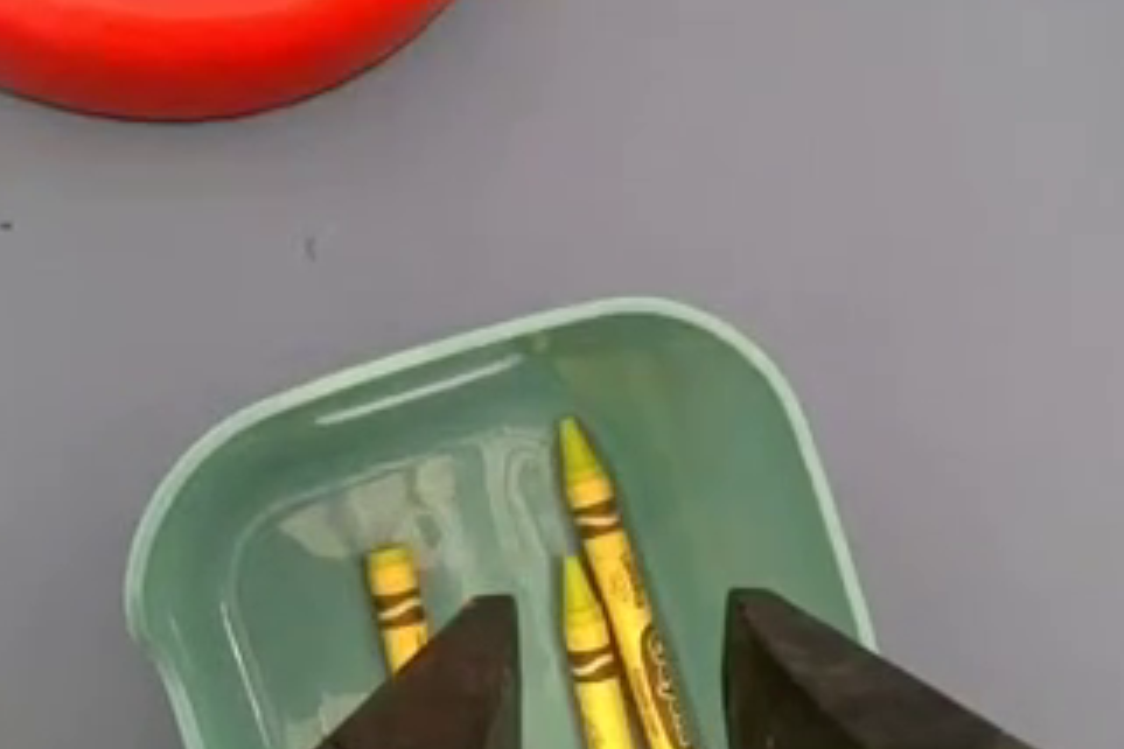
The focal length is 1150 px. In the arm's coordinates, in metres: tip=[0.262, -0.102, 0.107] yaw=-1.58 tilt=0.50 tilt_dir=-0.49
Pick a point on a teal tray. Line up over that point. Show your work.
Teal tray: pixel (215, 596)
Going straight down, the gripper lands at: (419, 620)
Gap right in the picture: about -0.038 m
Gap up in the picture: about 0.005 m
Picture right, in the arm's axes = (cos(yaw), sin(yaw)) = (cos(-1.58), sin(-1.58)) = (-0.009, -1.000)
Picture up, in the arm's axes = (-sin(yaw), cos(yaw)) = (1.000, -0.009)
Move = gap right * picture right + gap up * picture up = -0.038 * (-0.009, -1.000) + 0.005 * (1.000, -0.009) = (0.005, 0.038) m
Target = tip + move = (0.262, -0.102) + (0.005, 0.038) = (0.267, -0.064) m
Length of the move = sqrt(0.005^2 + 0.038^2) = 0.038 m
Lined up before moving (within 0.02 m)? 0.038 >= 0.02, so no
